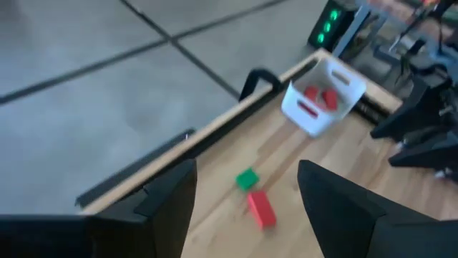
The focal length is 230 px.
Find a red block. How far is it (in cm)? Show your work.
Pixel: (261, 208)
Edges: (253, 191), (268, 225)
Apparent span = √((268 − 253)² + (225 − 191)²) = 37 px
True span ≈ 6.2 cm
Distance = focal length × true span / apparent span = 230 × 6.2 / 37 = 38.5 cm
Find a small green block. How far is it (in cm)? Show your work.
Pixel: (247, 178)
Edges: (238, 186), (255, 173)
Apparent span = √((255 − 238)² + (186 − 173)²) = 21 px
True span ≈ 3.9 cm
Distance = focal length × true span / apparent span = 230 × 3.9 / 21 = 42.7 cm
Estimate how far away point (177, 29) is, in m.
2.227
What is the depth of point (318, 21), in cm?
245.1
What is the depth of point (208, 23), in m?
2.414
